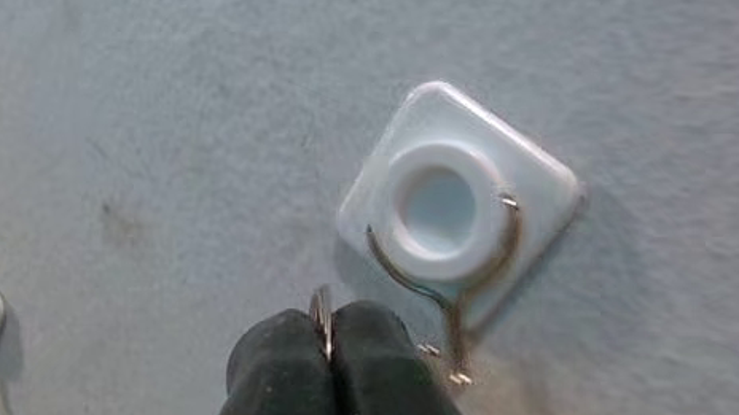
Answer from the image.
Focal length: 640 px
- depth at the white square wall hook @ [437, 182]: 13.3 centimeters
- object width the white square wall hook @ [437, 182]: 4.2 centimeters
